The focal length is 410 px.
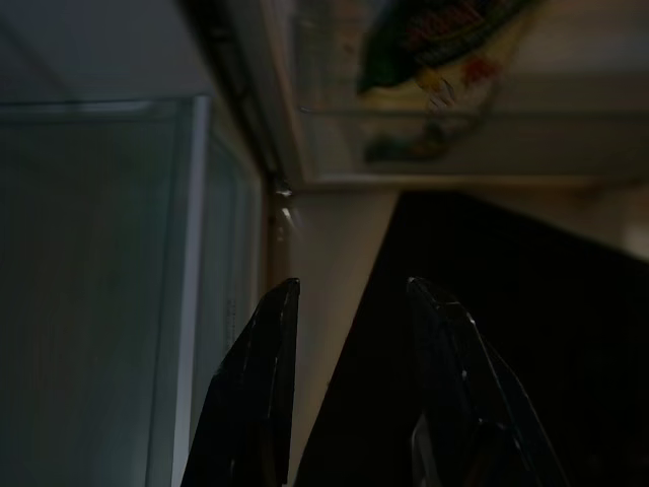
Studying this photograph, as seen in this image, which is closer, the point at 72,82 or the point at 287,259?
the point at 72,82

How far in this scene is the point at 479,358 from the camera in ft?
0.244

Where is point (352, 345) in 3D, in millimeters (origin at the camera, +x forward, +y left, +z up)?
(592, -39, -151)

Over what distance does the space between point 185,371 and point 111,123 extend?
0.798 ft

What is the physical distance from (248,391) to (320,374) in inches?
21.31

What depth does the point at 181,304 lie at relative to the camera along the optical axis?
0.334 metres

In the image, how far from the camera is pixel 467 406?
2.66 inches

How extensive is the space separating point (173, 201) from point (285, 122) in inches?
6.01

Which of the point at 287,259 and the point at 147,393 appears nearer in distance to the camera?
the point at 147,393

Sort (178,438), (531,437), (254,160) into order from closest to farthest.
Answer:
(531,437) → (178,438) → (254,160)

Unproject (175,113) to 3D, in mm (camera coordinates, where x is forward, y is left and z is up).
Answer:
(373, 138, 119)

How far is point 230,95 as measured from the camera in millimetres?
380

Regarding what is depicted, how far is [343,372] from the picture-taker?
582 millimetres

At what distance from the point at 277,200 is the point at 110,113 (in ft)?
1.017

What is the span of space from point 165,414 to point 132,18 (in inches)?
11.58

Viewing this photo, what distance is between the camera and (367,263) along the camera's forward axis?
0.625 meters

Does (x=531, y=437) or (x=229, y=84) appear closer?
(x=531, y=437)

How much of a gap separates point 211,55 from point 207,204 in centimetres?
12.0

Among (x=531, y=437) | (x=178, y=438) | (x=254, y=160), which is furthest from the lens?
(x=254, y=160)

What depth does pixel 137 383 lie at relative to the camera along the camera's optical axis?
1.100 feet

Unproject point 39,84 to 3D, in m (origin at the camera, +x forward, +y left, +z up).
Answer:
(0.342, 0.245, 0.134)

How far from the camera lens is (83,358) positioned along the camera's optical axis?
0.345 meters

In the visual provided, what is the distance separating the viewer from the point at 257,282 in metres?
0.584
